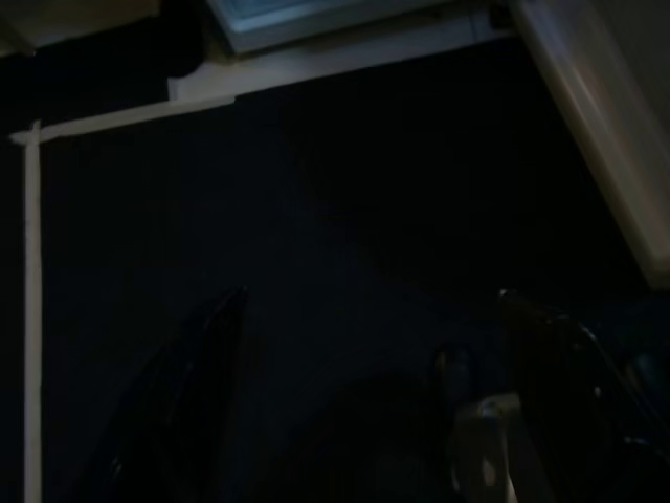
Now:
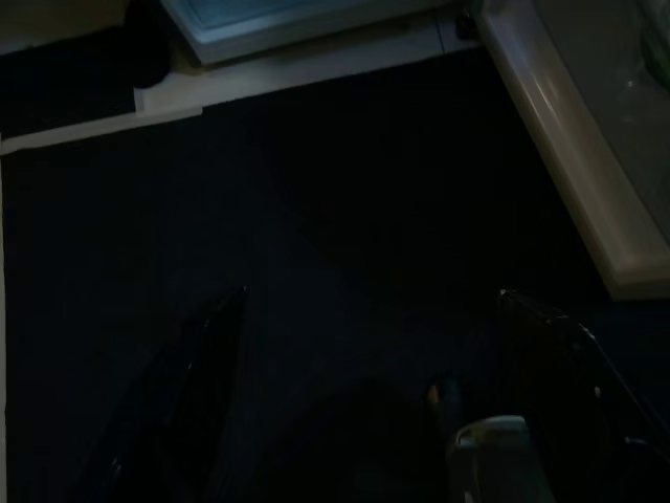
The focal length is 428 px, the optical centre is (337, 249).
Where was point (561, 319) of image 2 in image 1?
on the gripper
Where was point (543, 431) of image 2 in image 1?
on the gripper
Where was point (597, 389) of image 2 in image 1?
on the gripper
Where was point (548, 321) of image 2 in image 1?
on the gripper
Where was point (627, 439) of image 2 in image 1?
on the gripper
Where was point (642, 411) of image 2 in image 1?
on the gripper
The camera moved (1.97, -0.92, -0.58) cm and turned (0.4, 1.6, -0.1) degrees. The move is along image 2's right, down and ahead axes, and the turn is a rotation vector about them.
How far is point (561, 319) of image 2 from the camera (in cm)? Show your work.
Same point in image 1: it moves with the camera, so can't triangulate
Depth by eye ≈ 7.9 cm
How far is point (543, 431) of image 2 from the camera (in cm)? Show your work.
Same point in image 1: it moves with the camera, so can't triangulate
Depth by eye ≈ 8.3 cm
